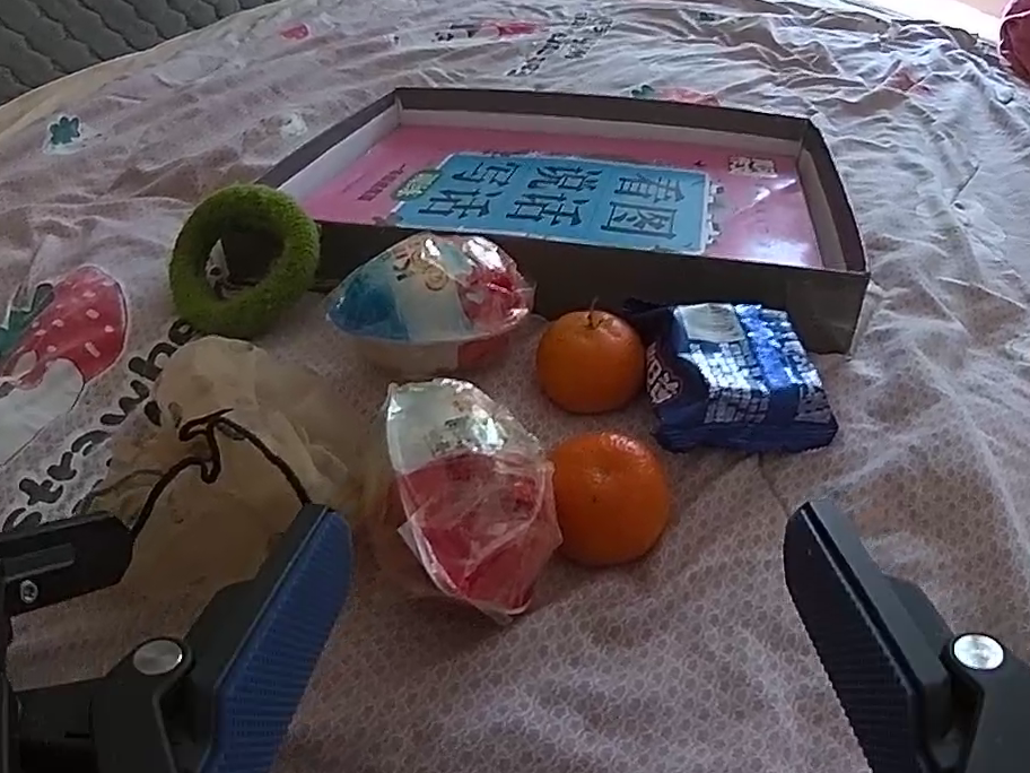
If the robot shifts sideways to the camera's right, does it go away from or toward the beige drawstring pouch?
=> away from
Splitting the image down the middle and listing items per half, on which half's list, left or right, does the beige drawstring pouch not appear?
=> right
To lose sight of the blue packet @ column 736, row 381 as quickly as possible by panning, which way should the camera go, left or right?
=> left
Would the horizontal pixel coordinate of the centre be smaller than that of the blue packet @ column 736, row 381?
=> yes
